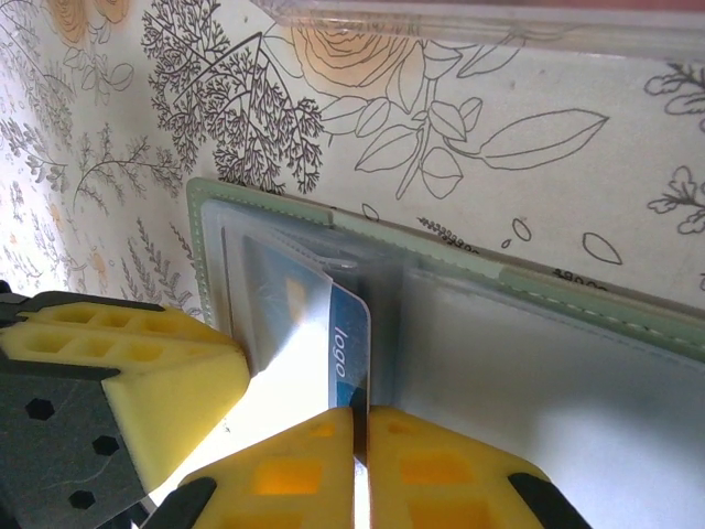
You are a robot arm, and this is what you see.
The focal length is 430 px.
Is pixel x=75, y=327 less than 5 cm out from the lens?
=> No.
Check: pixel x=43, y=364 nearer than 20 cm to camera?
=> Yes.
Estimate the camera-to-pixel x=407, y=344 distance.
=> I'd say 10.2 cm.
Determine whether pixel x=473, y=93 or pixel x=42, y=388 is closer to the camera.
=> Pixel x=473, y=93 is nearer the lens.
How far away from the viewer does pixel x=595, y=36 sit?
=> The depth is 6.1 cm.
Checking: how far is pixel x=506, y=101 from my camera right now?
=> Pixel x=506, y=101 sits about 7.2 cm away.
